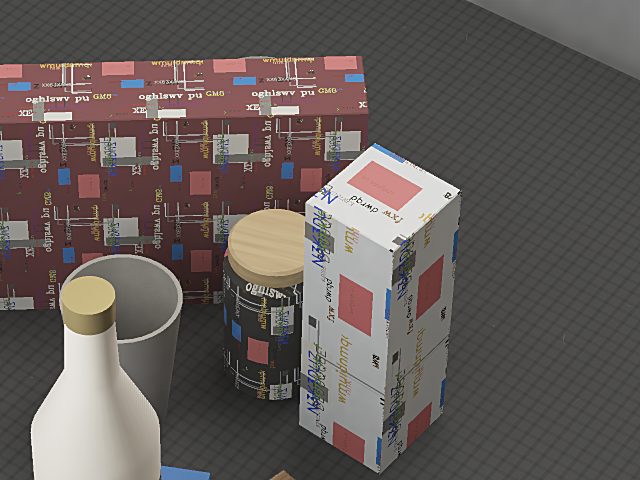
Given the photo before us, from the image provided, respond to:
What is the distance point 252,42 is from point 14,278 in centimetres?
33.8

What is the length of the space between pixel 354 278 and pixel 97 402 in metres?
0.23

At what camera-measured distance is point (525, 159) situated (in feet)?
6.71

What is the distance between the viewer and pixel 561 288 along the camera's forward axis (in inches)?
76.77

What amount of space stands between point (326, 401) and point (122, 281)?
0.521ft

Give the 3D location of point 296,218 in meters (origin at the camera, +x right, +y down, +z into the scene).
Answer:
(-0.016, -0.014, 1.813)

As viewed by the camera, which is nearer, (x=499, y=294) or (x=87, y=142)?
(x=87, y=142)

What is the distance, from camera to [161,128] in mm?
1807

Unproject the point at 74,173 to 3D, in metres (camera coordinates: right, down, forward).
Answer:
(-0.166, -0.045, 1.831)

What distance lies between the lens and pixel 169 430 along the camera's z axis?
6.054 feet

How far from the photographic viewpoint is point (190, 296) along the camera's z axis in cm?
192.3

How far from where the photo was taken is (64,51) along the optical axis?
2119 millimetres

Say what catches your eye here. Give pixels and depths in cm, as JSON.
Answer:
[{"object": "jar", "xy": [264, 303], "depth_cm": 179.3}]

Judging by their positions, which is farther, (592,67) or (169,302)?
(592,67)

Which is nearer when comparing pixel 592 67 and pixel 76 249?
pixel 76 249

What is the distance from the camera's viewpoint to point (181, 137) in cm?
181.4

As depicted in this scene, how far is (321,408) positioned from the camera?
1.82 meters

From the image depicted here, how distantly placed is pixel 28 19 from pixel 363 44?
266 mm
